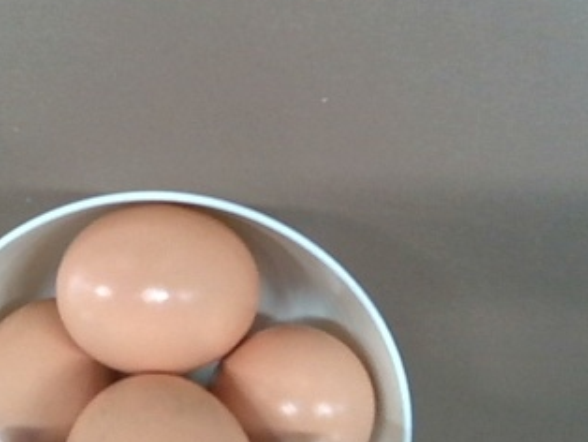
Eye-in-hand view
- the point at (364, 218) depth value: 8.3 inches
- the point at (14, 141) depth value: 7.7 inches
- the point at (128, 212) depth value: 6.7 inches
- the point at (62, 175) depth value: 7.8 inches
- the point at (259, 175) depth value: 8.0 inches
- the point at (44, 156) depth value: 7.7 inches
